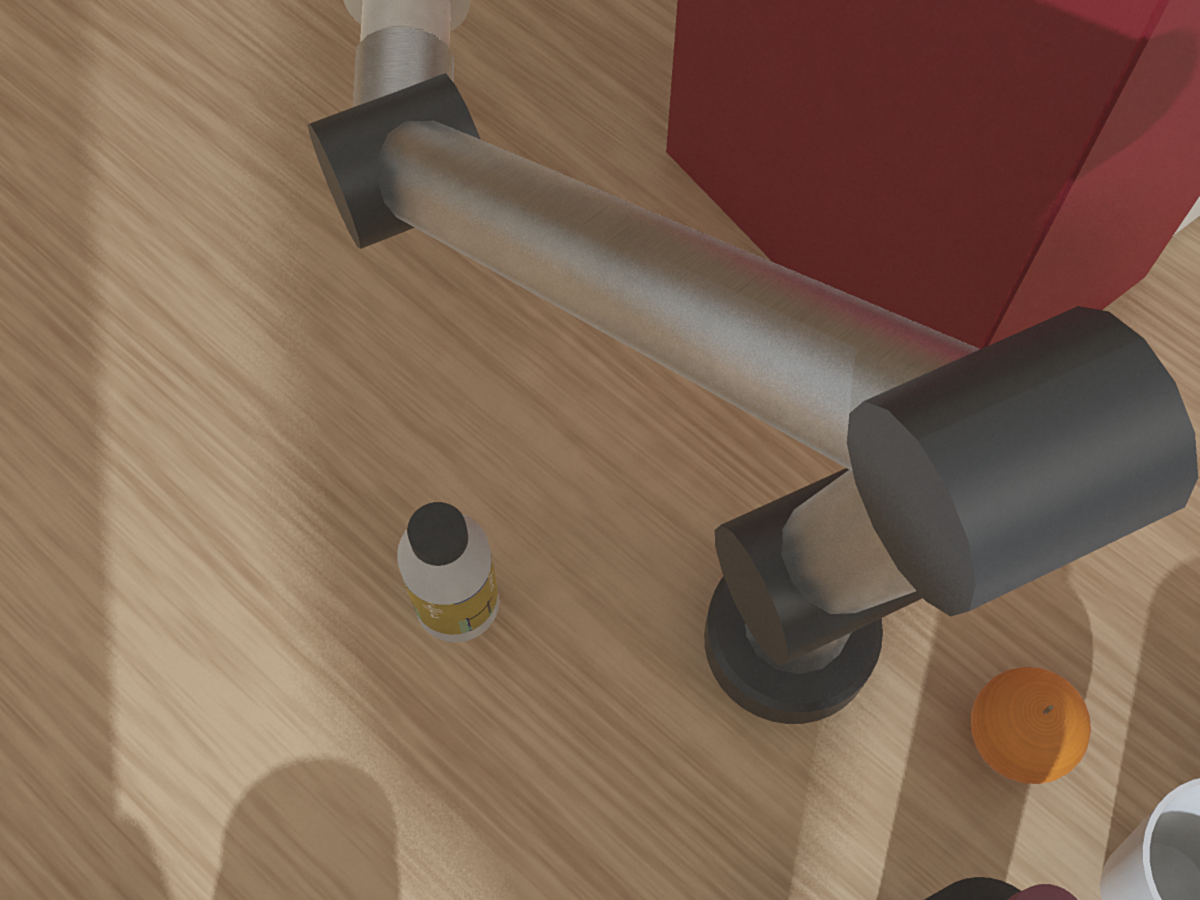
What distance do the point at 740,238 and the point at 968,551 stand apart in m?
0.537

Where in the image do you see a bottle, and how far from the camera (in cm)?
(448, 572), 73.1 cm

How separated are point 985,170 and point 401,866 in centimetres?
46.7

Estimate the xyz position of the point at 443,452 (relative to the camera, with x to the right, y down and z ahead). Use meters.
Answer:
(-0.095, 0.002, 0.864)

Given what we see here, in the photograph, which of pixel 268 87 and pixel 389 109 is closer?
pixel 389 109

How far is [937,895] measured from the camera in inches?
24.58

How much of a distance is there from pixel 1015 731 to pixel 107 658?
50.3 centimetres

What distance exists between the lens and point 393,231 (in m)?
0.789

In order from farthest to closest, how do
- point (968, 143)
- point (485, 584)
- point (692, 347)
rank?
1. point (485, 584)
2. point (968, 143)
3. point (692, 347)

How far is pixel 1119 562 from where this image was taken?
32.93 inches

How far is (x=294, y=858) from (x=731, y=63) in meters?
0.504

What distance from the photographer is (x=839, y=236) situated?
82.8 cm

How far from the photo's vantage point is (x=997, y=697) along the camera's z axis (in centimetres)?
75.4

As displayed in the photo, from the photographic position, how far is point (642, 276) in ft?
1.878

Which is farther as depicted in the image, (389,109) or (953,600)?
(389,109)

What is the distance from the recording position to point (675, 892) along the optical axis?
0.759 metres

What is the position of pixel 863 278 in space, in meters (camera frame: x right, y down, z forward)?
(0.154, -0.101, 0.834)

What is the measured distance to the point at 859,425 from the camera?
1.505 ft
